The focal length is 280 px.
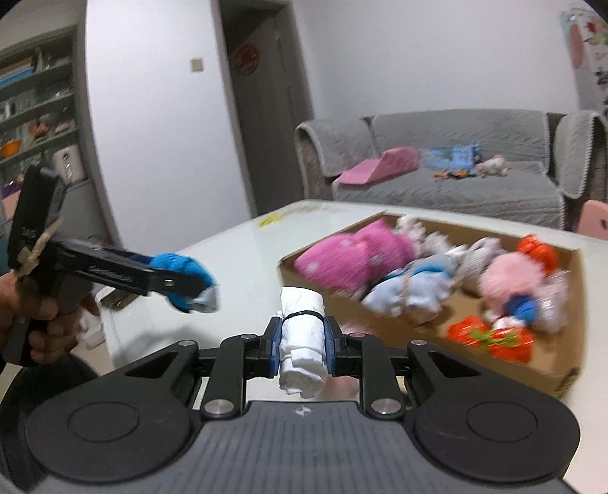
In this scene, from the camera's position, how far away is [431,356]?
0.083m

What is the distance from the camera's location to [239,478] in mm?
36

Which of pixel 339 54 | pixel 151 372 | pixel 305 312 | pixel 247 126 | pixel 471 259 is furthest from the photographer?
pixel 247 126

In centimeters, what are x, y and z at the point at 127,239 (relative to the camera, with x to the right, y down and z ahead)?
(-90.7, -10.5, 125.5)

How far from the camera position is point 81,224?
140.0 centimetres

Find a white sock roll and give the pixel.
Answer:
(302, 334)

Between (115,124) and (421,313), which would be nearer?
(421,313)

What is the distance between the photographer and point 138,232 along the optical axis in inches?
51.03

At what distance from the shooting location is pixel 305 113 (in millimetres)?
2020

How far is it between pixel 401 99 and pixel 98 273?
1.956 m

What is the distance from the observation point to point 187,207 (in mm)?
1480

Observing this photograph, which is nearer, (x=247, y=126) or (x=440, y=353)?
(x=440, y=353)

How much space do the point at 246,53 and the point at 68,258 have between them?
2591 millimetres

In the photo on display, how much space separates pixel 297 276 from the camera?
299mm

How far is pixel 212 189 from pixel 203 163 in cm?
16.7

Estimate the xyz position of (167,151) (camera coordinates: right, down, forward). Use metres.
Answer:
(-0.731, -0.584, 1.314)

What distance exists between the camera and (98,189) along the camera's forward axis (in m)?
1.186

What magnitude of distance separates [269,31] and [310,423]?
2.575 meters
